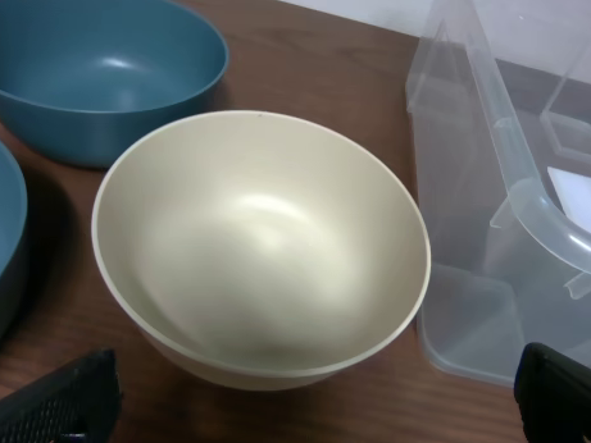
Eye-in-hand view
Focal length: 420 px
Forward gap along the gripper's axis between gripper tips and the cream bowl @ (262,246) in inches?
7 in
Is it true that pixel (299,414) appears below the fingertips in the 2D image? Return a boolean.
true
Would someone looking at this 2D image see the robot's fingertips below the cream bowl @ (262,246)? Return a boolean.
true
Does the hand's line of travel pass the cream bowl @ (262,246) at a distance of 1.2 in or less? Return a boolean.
false
